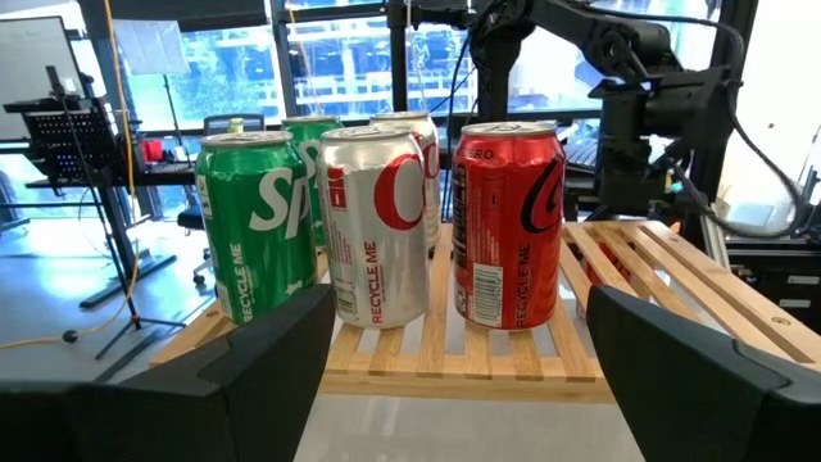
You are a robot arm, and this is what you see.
Q: If a robot misplaced the silver-and-red can located at column 368, row 162 onto the red can located at column 508, row 161's location, which direction in the image fixes it, right or left?
A: left
Q: In image coordinates where x increases rightward, what sign, negative or positive, does the horizontal displacement from the silver-and-red can located at column 368, row 162 to the red can located at column 508, row 161 have?
A: positive
